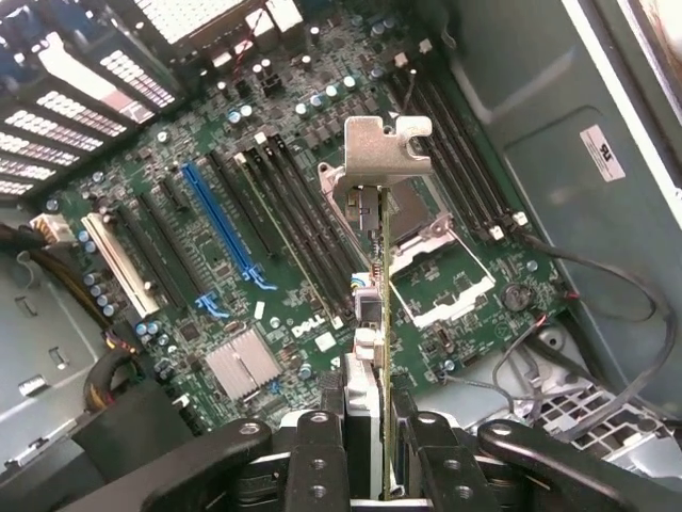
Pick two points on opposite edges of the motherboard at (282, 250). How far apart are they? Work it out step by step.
Actual size ≈ 30.5 cm
Edge pixels: (135, 330), (486, 142)
Apparent size = sqrt((486 - 135)^2 + (330 - 142)^2) = 398 px
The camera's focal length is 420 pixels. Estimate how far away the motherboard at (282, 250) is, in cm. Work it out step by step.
Distance from the camera = focal length * actual size / apparent size = 420 * 30.5 / 398 = 32.2 cm
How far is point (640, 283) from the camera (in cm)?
23.5
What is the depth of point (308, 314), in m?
0.326
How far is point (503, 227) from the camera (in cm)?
31.2
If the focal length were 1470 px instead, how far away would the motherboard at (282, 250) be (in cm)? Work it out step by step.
Distance from the camera = focal length * actual size / apparent size = 1470 * 30.5 / 398 = 112.7 cm
